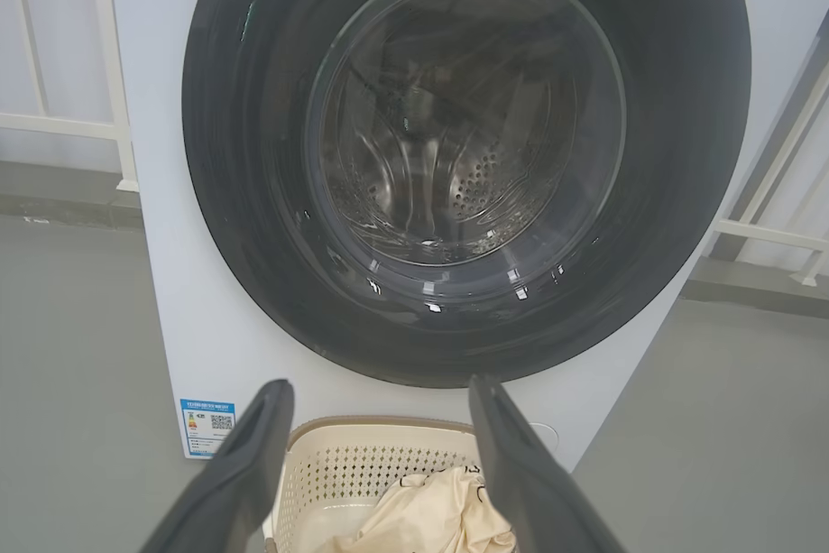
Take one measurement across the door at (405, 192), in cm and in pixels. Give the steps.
Real size: about 45.6 cm
Opposite edges: (195, 192), (723, 192)
Apparent size = 723 - 195 = 528 px
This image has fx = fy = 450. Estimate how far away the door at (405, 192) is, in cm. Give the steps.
Depth = focal length * real size / apparent size = 450 * 45.6 / 528 = 38.9 cm
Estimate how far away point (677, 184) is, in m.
0.39
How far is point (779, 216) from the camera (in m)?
1.36
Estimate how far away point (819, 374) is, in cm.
106.1
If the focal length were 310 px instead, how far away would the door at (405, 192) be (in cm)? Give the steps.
Depth = focal length * real size / apparent size = 310 * 45.6 / 528 = 26.8 cm
